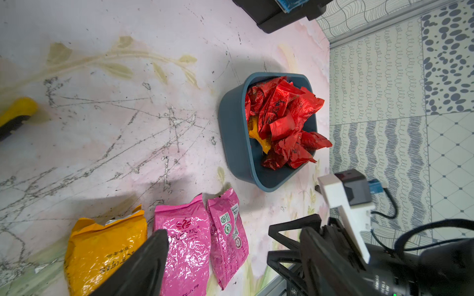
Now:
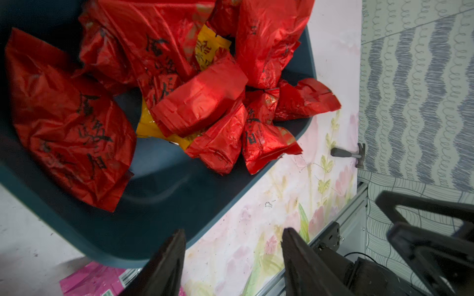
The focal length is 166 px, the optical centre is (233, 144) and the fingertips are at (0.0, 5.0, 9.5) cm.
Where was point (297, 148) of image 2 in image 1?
[313, 161]
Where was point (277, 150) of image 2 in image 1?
[305, 160]
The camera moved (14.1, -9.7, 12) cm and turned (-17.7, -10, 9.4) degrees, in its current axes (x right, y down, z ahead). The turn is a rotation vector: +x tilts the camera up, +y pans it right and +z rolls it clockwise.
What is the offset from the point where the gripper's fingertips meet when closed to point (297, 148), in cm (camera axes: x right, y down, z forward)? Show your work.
Same point in image 1: (313, 161)
Lens distortion: small
Without the rotation = (313, 161) rotated by (17.7, 10, -9.4) degrees = (353, 90)
Shift in y = 90 - 148 = -58 px
Pixels from centre = 90 - 144 = -54 px
Depth = (focal length * move down - pixels from centre * move ahead) / shift = (166 * (-9.7) - (-54) * 12) / (-58) = (-1610.2 - (-648)) / (-58) = -962.2 / (-58) = 16.6 cm
Right of the camera = (x - centre x) * depth / focal length = (297 - 233) * 16.6 / 166 = 6.4 cm
Down from the camera = (y - centre y) * depth / focal length = (148 - 144) * 16.6 / 166 = 0.4 cm
From the fingertips = (right, down, depth) - fingertips = (6.4, 0.4, 16.6) - (0.0, 5.0, 9.5) = (6.4, -4.6, 7.1) cm
Between the fingers? no
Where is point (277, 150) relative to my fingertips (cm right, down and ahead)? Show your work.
Same point in image 1: (305, 160)
Lens distortion: small
Without the rotation = (305, 160) rotated by (17.7, 10, -9.4) degrees = (343, 91)
Shift in x = 343 - 277 = 66 px
Pixels from centre = 343 - 233 = 110 px
Depth = (focal length * move right - pixels from centre * move ahead) / shift = (166 * 14.1 - 110 * 12) / 66 = (2340.6 - 1320) / 66 = 1020.6 / 66 = 15.5 cm
Right of the camera = (x - centre x) * depth / focal length = (277 - 233) * 15.5 / 166 = 4.1 cm
Down from the camera = (y - centre y) * depth / focal length = (150 - 144) * 15.5 / 166 = 0.6 cm
From the fingertips = (right, down, depth) - fingertips = (4.1, 0.6, 15.5) - (0.0, 5.0, 9.5) = (4.1, -4.4, 6.0) cm
Between the fingers? no
